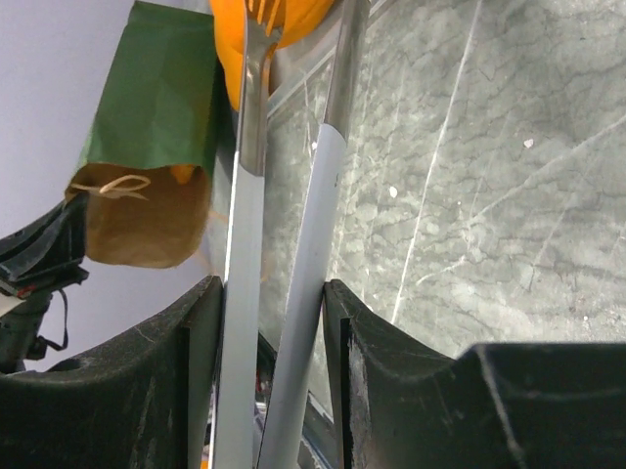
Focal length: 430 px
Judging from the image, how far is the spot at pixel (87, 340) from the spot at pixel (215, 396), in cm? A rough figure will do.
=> 81 centimeters.
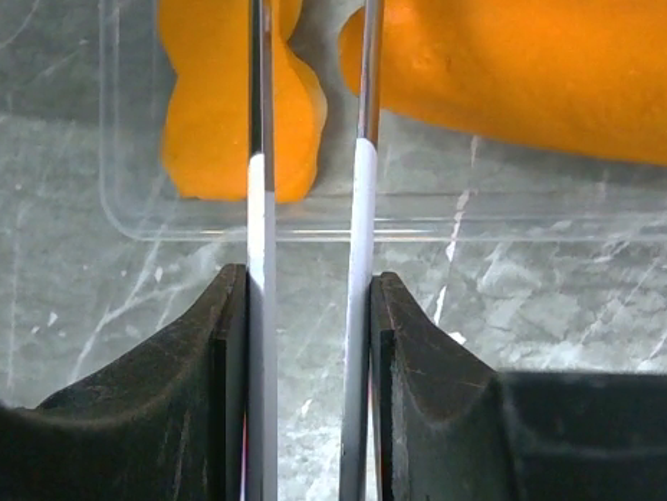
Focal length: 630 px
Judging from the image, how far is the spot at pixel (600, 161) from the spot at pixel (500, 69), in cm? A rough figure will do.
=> 7 centimeters.
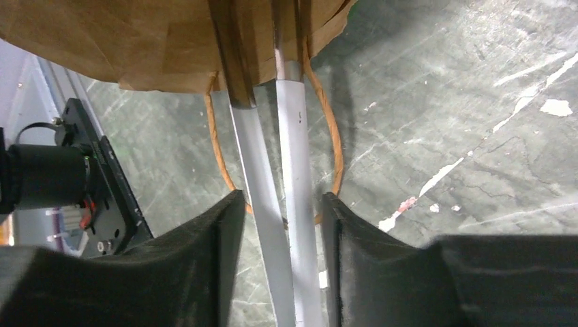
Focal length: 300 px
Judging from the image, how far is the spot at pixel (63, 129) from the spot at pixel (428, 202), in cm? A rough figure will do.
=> 39 centimeters.
